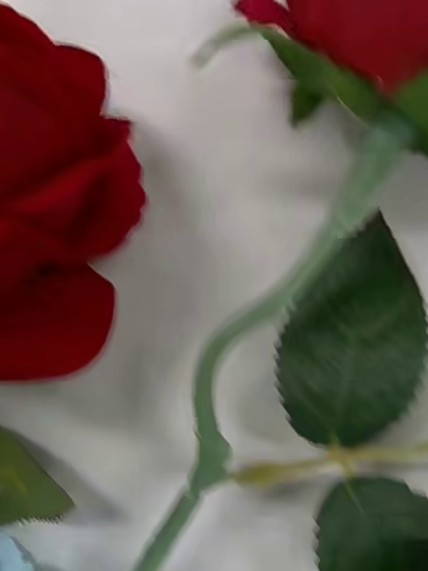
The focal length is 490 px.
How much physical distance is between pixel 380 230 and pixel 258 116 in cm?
4.4

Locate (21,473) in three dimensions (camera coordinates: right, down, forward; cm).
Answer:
(-5.4, 5.3, 13.1)

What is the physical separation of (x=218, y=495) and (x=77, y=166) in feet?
0.30

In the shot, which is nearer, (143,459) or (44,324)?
(44,324)

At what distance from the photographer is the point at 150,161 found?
13.9cm

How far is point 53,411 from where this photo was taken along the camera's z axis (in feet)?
0.46

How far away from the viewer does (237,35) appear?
13.5cm

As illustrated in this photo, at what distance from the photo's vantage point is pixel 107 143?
0.339 ft

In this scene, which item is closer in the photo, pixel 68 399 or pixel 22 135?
pixel 22 135

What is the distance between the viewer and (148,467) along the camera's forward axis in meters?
0.13

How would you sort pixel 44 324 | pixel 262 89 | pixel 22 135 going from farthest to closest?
pixel 262 89
pixel 44 324
pixel 22 135

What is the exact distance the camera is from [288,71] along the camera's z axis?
13.1cm

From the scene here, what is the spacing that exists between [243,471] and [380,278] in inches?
2.36

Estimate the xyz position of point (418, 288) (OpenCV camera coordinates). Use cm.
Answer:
(4.5, 0.1, 11.1)

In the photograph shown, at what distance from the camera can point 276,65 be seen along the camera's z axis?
0.13 meters

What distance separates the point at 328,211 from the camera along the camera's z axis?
128 mm

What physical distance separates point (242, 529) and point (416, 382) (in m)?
0.06

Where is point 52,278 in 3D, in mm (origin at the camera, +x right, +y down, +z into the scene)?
(-40, -2, 119)

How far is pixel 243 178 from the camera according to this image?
13.3cm

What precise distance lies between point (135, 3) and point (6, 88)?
0.244ft

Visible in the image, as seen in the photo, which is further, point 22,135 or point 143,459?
point 143,459

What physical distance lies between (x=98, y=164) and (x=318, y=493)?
97mm

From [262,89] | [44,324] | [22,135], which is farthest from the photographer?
[262,89]
